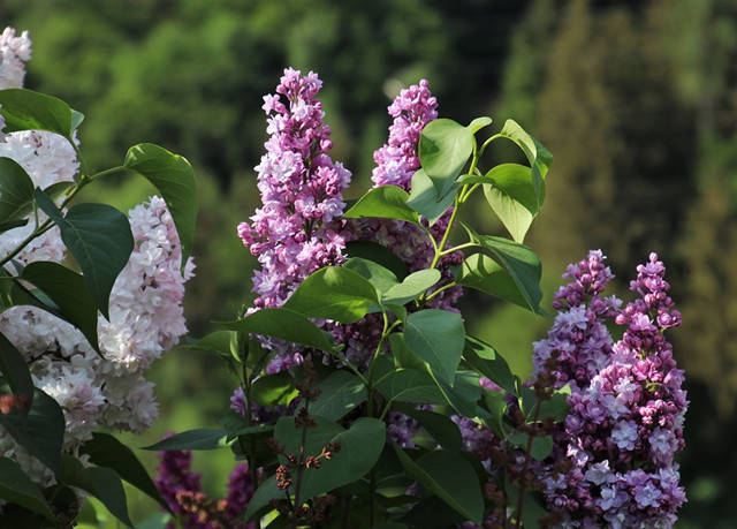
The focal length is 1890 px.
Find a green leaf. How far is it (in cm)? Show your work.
Position in the image: (93, 243)
Opposite edges: (39, 189), (108, 318)
Size in pixels = sqrt((108 - 39)^2 + (318 - 189)^2) = 146 px
Real size ≈ 8.9 cm
Depth = focal length * real size / size in pixels = 1890 * 8.9 / 146 = 115.2 cm
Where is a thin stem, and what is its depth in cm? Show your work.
Position in the image: (447, 229)
Opposite edges: (432, 267), (464, 186)
Size in pixels = sqrt((464 - 432)^2 + (267 - 186)^2) = 87 px
Real size ≈ 5.7 cm
Depth = focal length * real size / size in pixels = 1890 * 5.7 / 87 = 123.8 cm
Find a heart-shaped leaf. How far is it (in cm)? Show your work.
Position in the image: (281, 327)
Opposite edges: (219, 322), (332, 344)
Size in pixels = sqrt((332 - 219)^2 + (344 - 322)^2) = 115 px
Real size ≈ 7.0 cm
Depth = focal length * real size / size in pixels = 1890 * 7.0 / 115 = 115.0 cm
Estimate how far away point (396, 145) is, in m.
1.286
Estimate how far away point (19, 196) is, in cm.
119.2
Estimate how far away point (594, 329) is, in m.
1.299
